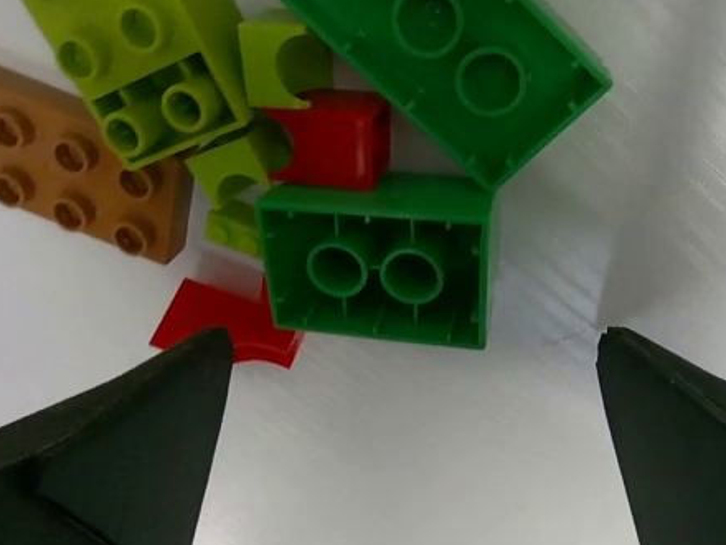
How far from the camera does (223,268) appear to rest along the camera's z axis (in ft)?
0.566

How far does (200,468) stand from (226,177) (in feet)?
0.195

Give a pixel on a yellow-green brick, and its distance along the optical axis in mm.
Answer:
[132,7], 118 mm

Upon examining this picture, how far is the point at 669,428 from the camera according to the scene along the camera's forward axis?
0.104 m

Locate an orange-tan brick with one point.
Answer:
(58, 156)

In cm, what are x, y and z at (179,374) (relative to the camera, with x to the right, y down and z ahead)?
(-3.3, 1.8, 12.1)

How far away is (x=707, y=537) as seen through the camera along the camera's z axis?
0.091 metres

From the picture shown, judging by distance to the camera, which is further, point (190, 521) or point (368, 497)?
point (368, 497)

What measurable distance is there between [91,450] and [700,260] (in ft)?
0.397

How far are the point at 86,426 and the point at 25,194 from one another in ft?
0.300

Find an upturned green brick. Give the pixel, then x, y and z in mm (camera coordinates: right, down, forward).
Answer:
(377, 274), at (3, 0, 143)

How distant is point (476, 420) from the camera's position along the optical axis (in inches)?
6.99

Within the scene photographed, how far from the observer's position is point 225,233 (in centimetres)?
15.4

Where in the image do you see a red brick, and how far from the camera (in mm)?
[330, 139], 129 mm

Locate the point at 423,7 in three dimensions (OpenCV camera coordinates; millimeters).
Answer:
(11, -48, 115)

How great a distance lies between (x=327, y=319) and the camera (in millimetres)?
146

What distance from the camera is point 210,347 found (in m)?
0.138

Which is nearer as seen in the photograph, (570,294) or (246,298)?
(570,294)

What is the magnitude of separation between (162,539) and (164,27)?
90 millimetres

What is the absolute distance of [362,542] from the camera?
22.0cm

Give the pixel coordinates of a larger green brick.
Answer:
[429, 15]

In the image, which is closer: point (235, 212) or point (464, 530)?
point (235, 212)
